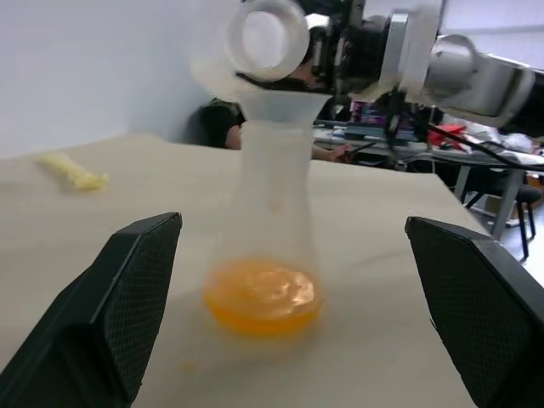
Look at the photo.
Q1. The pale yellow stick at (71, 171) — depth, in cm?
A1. ~50.9 centimeters

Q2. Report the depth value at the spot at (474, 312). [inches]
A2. ~2.7 inches

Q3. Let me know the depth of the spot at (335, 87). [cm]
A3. ~25.2 centimeters

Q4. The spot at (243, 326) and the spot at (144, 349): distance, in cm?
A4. ~15.8 centimeters

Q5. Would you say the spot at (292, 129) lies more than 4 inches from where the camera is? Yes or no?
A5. yes

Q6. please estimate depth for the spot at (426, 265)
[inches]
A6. ~3.5 inches

